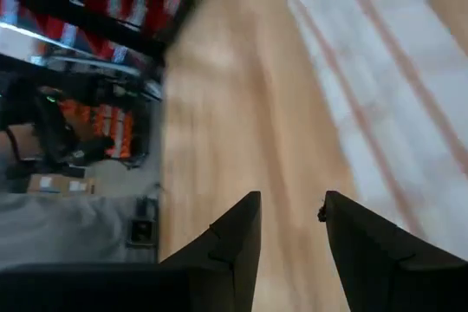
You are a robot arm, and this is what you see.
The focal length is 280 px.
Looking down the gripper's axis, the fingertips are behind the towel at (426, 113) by 9 centimetres.
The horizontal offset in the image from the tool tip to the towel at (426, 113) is 10 centimetres to the right.
